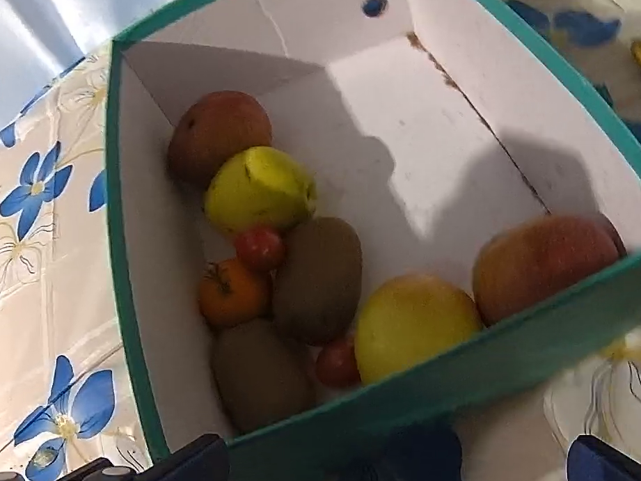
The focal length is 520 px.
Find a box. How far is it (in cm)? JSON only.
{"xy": [438, 127], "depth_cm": 33.0}
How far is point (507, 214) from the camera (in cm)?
29.6
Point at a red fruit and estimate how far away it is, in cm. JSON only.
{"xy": [535, 259], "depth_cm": 20.5}
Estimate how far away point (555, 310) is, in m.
0.16
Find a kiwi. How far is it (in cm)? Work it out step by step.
Pixel: (319, 278)
Edges: (312, 345), (322, 217)
Size in the image = √((322 - 312)² + (345 - 217)²) = 128 px
Physical size ≈ 6.9 cm
Distance from the camera = focal length × physical size / size in the image = 520 × 6.9 / 128 = 28.0 cm
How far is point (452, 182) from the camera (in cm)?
31.1
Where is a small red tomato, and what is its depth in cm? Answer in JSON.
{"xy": [260, 246], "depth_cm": 25.7}
